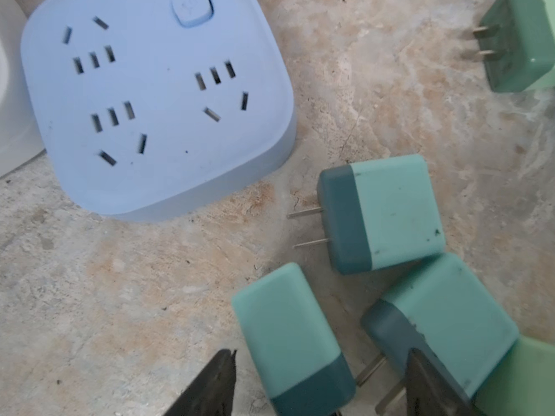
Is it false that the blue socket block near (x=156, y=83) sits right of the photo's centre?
yes
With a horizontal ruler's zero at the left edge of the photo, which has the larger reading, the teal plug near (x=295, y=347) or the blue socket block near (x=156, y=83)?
the teal plug
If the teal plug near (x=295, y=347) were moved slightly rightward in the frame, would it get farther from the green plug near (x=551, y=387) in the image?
no
